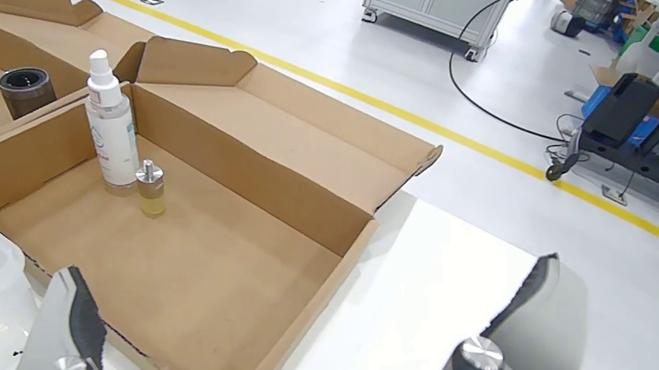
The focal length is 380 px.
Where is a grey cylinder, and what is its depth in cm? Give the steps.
Pixel: (25, 89)
Endpoints: (4, 98), (48, 78)
Apparent span = sqrt((48 - 4)^2 + (98 - 78)^2) = 48 px
Real span ≈ 5.0 cm
Distance from the camera = focal length * real span / apparent span = 380 * 5.0 / 48 = 39.6 cm
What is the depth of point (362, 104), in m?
1.908
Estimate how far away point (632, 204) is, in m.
1.733
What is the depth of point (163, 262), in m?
0.362
